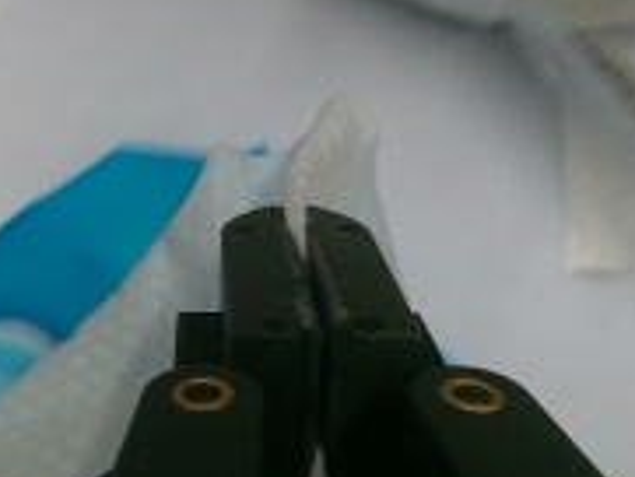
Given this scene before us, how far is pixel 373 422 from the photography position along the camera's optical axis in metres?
0.08

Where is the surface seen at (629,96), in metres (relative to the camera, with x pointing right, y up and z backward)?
(0.079, 0.037, -0.206)

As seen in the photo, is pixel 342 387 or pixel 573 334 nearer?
pixel 342 387

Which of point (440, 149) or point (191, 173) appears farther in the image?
point (440, 149)

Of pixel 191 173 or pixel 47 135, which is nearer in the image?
pixel 191 173

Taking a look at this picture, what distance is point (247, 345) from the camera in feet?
0.26

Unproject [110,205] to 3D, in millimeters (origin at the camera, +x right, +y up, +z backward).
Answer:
(-37, 6, -131)

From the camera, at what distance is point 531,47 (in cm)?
22.7

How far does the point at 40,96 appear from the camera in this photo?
0.21m

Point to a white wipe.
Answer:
(338,159)

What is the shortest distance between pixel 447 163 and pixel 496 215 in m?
0.02

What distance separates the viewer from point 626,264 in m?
0.21

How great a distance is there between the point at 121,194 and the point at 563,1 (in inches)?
4.77

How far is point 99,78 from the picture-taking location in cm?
21.4

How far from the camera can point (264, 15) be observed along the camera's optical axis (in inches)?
8.89

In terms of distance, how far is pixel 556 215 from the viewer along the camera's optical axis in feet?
0.70

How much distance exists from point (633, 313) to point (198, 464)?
170 mm

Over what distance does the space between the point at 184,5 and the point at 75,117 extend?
0.159 feet
